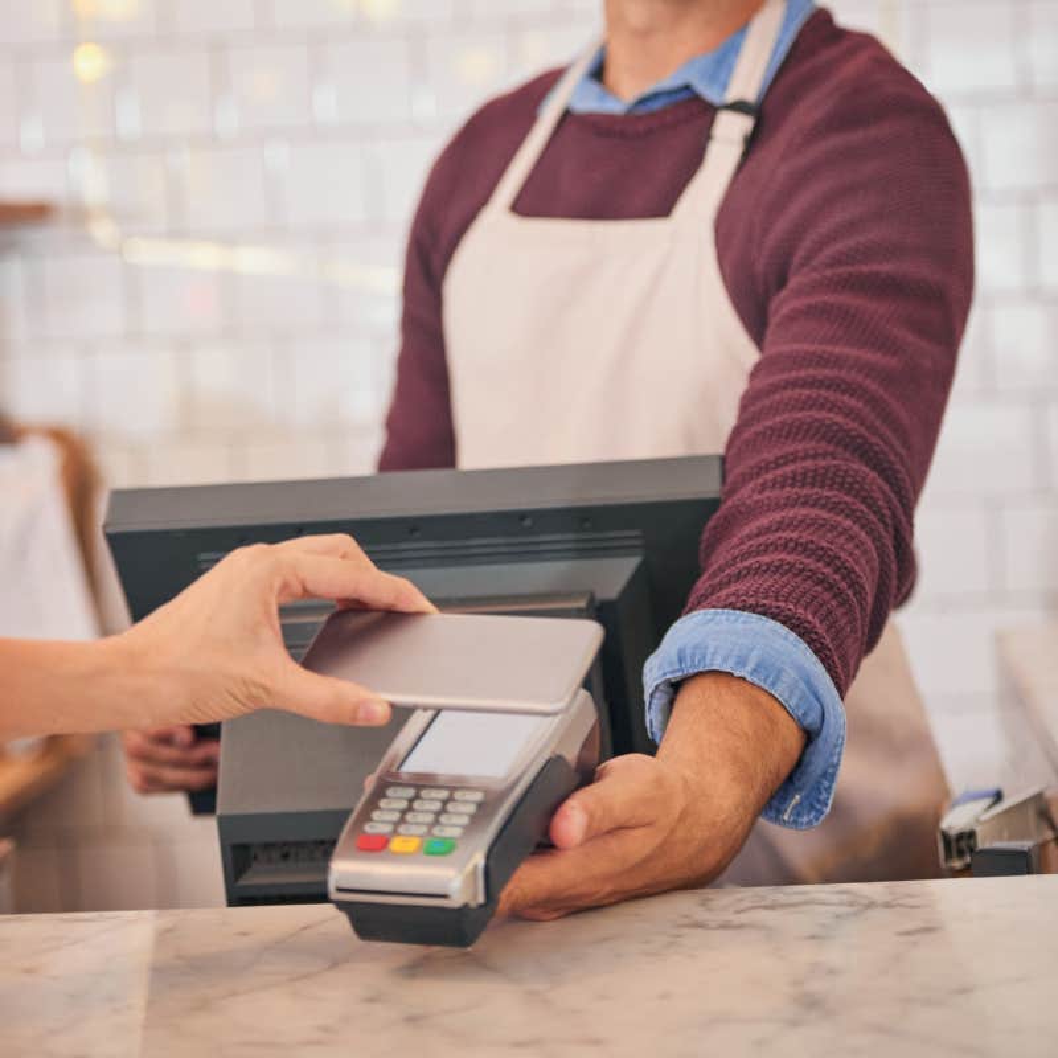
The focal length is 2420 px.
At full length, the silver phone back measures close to 0.4 feet.
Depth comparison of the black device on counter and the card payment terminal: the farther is the black device on counter.
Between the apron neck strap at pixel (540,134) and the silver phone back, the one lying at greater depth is the apron neck strap.
